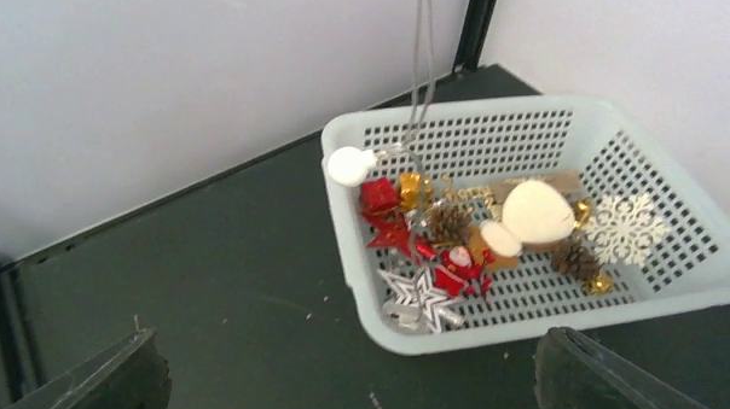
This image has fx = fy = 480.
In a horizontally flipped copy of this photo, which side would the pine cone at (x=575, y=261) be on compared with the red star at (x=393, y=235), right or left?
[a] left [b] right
a
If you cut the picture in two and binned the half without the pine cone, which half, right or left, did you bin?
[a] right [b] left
b
